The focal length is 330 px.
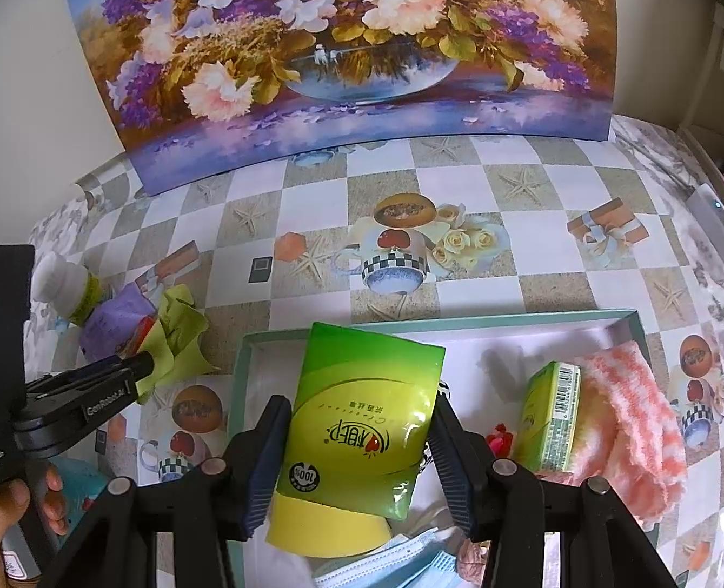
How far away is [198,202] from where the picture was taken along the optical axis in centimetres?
34.1

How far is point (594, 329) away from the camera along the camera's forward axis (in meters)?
0.21

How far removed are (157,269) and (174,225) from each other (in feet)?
0.19

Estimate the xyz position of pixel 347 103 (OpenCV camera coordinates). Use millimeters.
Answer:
(-13, -195, 299)

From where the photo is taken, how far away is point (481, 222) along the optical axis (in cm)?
26.6

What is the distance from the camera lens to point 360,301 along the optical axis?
0.829 feet

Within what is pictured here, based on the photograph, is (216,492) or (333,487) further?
(333,487)

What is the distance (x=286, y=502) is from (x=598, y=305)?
0.882ft

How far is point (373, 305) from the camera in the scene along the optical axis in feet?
0.82

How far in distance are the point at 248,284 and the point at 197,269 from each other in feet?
0.22

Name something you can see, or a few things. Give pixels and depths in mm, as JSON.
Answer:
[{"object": "flower painting", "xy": [349, 43], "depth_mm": 251}, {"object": "checkered tablecloth", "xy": [511, 259], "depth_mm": 248}, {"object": "pink-and-white fuzzy cloth", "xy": [630, 421], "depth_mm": 131}, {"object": "green tissue pack", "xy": [365, 416], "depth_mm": 101}, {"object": "yellow sponge", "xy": [327, 529], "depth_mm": 155}, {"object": "teal-rimmed white box", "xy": [511, 321], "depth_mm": 205}]

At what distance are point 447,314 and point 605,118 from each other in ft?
1.05

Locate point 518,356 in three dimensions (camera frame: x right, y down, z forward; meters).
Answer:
(0.111, 0.043, 0.212)

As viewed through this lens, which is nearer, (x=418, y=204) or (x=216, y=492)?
(x=216, y=492)

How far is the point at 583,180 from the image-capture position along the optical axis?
272 millimetres

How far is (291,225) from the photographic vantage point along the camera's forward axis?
0.30 m

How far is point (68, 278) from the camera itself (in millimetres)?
228

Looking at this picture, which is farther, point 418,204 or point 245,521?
point 418,204
